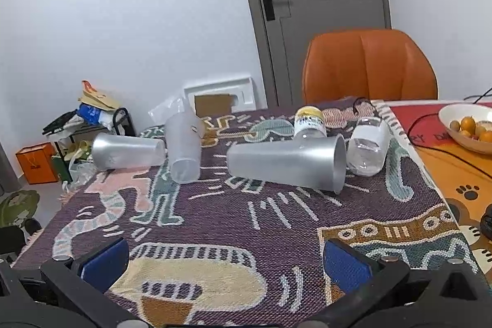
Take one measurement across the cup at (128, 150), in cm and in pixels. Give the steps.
Actual span: about 6.7 cm
Endpoints: (128, 136), (128, 168)
Span in pixels = 168 - 136 = 32 px
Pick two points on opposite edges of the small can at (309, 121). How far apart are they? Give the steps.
Actual span: about 5.4 cm
Endpoints: (294, 122), (324, 121)
Span in pixels = sqrt((324 - 294)^2 + (122 - 121)^2) = 30 px
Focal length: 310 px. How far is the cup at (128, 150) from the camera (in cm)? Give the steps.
Distance = focal length * actual span / span in pixels = 310 * 6.7 / 32 = 64.9 cm
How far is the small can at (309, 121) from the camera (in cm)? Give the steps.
Distance = focal length * actual span / span in pixels = 310 * 5.4 / 30 = 55.8 cm
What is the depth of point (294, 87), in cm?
189.7
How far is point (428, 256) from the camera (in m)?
0.285
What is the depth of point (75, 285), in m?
0.071
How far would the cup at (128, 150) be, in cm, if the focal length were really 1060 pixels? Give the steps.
Distance = focal length * actual span / span in pixels = 1060 * 6.7 / 32 = 221.9 cm
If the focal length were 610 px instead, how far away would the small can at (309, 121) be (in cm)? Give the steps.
Distance = focal length * actual span / span in pixels = 610 * 5.4 / 30 = 109.8 cm
